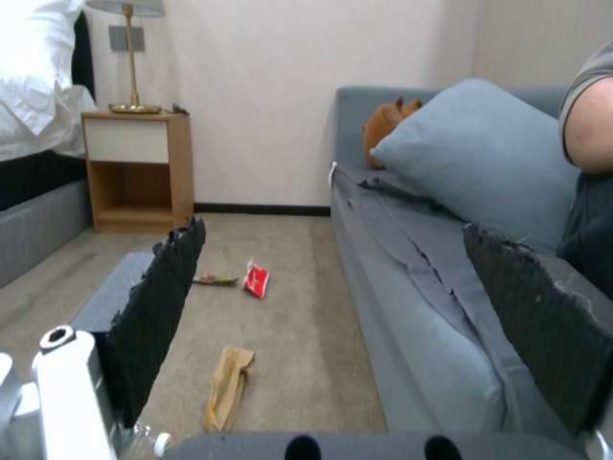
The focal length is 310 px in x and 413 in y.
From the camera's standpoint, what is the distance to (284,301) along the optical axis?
111.9 cm

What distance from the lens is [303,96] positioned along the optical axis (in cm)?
176.9

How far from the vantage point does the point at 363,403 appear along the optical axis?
767 mm

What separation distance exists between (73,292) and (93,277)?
0.094 meters

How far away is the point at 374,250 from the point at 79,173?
1.523 m

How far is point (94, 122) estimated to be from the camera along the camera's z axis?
4.646 ft

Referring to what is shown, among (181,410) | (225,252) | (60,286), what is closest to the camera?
(181,410)

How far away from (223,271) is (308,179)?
0.774 meters

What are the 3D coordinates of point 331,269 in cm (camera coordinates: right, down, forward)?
(10.7, 12.4, 133.7)

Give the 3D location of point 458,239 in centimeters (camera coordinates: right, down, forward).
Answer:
(34.2, 1.4, 69.9)

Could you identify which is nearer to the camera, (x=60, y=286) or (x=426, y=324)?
(x=426, y=324)

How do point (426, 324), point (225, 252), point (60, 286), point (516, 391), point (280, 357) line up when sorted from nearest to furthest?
1. point (516, 391)
2. point (426, 324)
3. point (280, 357)
4. point (60, 286)
5. point (225, 252)

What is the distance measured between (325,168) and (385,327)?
1253 millimetres

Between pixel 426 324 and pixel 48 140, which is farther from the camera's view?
pixel 48 140

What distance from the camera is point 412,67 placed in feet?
5.734

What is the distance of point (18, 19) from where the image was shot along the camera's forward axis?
1398 millimetres

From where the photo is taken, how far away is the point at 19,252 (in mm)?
1153

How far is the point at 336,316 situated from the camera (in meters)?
1.059

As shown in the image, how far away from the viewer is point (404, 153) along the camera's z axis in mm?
894

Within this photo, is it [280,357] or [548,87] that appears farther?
[548,87]

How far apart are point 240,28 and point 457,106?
4.088ft

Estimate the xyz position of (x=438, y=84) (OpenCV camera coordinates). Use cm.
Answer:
(75.7, -63.4, 177.2)

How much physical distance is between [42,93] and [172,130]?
48.9 cm
